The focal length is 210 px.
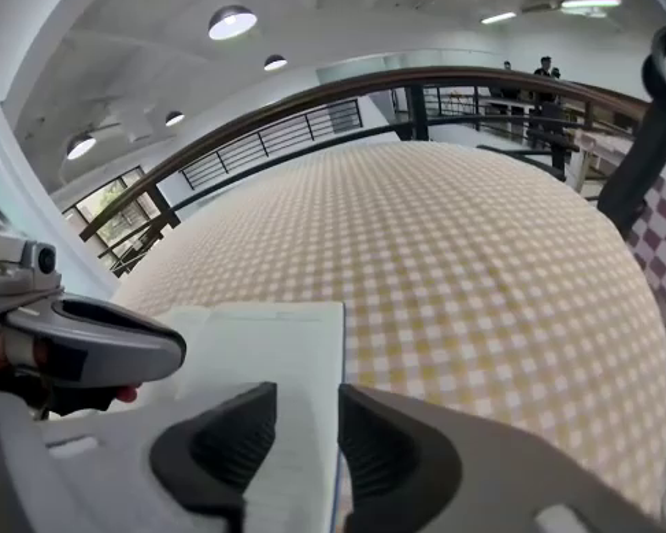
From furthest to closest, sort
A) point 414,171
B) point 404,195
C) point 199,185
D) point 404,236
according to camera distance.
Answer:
point 199,185
point 414,171
point 404,195
point 404,236

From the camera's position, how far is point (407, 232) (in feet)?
0.819

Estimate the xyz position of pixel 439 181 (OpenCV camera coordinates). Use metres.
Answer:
(0.184, -0.146, 0.331)

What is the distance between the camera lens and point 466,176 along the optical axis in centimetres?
32.9

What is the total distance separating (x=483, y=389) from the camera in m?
0.110

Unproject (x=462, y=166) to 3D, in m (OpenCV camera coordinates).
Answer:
(0.259, -0.198, 0.363)

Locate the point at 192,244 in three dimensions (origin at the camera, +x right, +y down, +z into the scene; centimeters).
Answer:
(-33.5, -5.8, 42.7)

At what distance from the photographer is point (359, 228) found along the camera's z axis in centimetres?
28.2

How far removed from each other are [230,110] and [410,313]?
7.934m

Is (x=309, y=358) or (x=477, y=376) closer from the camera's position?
(x=477, y=376)

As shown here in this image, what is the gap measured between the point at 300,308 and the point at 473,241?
0.201 meters

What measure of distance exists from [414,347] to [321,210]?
0.910 feet

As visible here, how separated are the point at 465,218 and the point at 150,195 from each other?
1440mm

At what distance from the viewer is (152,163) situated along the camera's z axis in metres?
4.852

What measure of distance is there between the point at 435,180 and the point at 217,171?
806.1 centimetres

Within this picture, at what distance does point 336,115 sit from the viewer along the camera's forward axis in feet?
20.301

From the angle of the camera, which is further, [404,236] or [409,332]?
[404,236]

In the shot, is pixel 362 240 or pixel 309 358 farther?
pixel 362 240

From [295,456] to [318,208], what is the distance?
34.9cm

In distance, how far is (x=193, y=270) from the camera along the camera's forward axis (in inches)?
13.16

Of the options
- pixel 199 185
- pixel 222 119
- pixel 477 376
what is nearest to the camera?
pixel 477 376

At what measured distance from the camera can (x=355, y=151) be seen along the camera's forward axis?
606mm

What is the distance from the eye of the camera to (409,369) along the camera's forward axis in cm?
13.5
